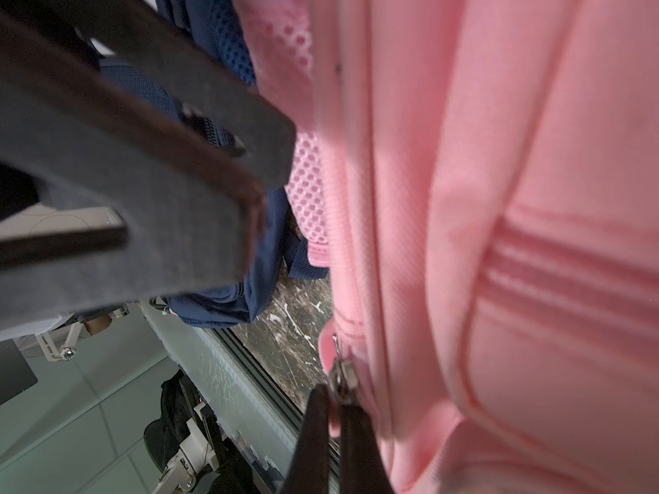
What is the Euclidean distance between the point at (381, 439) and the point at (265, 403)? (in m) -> about 0.355 m
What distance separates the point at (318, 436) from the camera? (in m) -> about 0.071 m
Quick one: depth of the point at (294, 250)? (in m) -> about 0.206 m
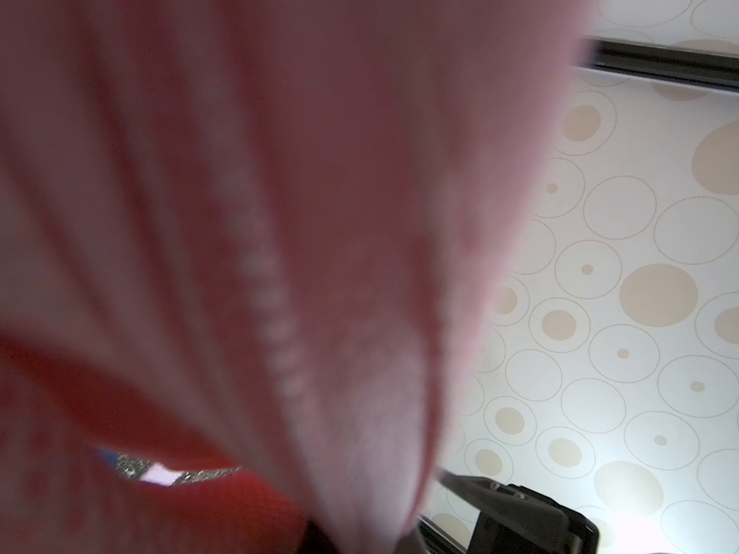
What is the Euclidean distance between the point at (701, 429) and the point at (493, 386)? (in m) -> about 0.335 m
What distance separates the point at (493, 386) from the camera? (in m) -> about 0.693 m
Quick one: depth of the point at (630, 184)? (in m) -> about 0.559 m
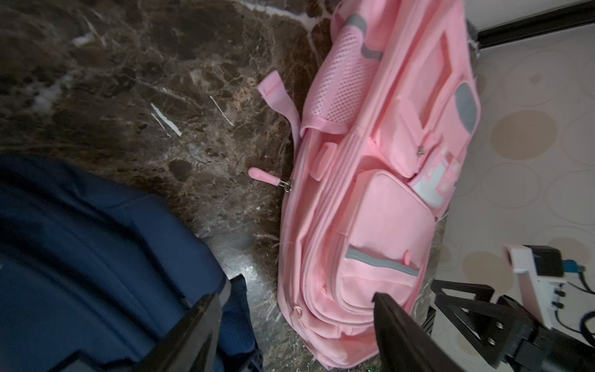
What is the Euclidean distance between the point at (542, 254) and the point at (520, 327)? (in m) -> about 0.086 m
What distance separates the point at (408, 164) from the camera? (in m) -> about 0.243 m
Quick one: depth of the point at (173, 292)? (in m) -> about 0.146 m
